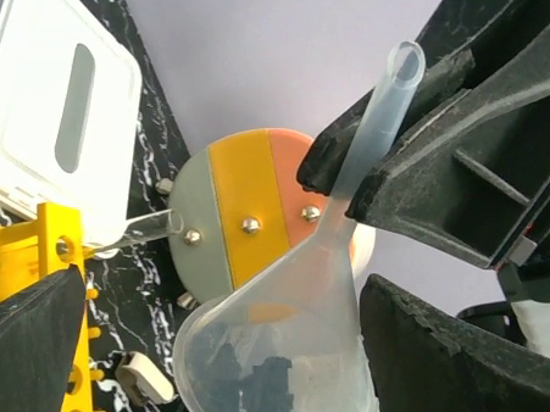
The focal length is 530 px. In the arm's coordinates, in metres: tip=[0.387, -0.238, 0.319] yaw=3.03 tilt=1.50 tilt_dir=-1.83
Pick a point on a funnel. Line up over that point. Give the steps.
Funnel: pixel (288, 344)
Spot straight below the gripper: (216, 275)
Error right in the image ~ 0.014 m
Error up in the image ~ -0.019 m
Image right, in the arm's axes = (cos(yaw), sin(yaw)) = (cos(3.03), sin(3.03)) = (-0.994, 0.111)
Image up, in the arm's axes = (-sin(yaw), cos(yaw)) = (-0.111, -0.994)
Move = error right * image right + error up * image up = 0.014 * (-0.994, 0.111) + (-0.019) * (-0.111, -0.994) = (-0.012, 0.020) m
Target = tip + move = (0.387, -0.238) + (-0.012, 0.020) = (0.375, -0.218) m
Length of the move = sqrt((-0.012)**2 + 0.020**2) = 0.023 m
Lined up to begin with (within 0.02 m)? 0.023 >= 0.02, so no
